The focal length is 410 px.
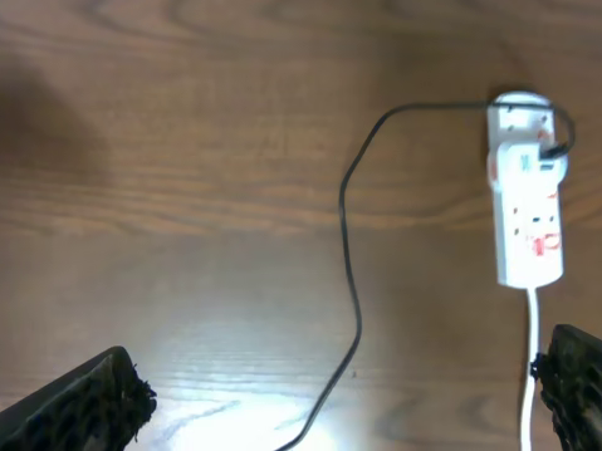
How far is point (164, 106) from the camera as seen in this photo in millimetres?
450

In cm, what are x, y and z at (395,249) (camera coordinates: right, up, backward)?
(10.3, -2.6, -43.8)

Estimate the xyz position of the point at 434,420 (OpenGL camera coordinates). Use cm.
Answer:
(14.4, -21.0, -43.0)

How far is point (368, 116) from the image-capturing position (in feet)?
1.461

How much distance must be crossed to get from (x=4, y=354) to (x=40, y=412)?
1.529 feet

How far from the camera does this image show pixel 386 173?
17.40 inches

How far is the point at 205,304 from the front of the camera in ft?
1.441

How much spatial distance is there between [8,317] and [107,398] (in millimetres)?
445

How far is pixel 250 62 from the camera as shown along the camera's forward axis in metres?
0.450

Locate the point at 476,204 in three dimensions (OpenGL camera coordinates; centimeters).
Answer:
(19.5, 2.4, -43.8)

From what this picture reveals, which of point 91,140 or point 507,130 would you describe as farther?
point 91,140

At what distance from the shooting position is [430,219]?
0.439 metres

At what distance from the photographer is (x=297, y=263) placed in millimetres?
439

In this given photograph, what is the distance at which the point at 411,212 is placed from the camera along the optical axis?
0.439 meters

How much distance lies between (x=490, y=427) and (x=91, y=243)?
1.550 feet

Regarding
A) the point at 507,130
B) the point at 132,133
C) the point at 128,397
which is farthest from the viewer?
the point at 132,133

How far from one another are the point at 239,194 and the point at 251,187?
0.015 m

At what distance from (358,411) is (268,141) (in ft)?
1.003

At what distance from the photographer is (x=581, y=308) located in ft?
1.419

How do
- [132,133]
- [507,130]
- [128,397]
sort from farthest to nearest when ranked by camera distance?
[132,133] > [507,130] > [128,397]

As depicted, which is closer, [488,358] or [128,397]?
[128,397]

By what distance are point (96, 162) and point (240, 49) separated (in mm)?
197
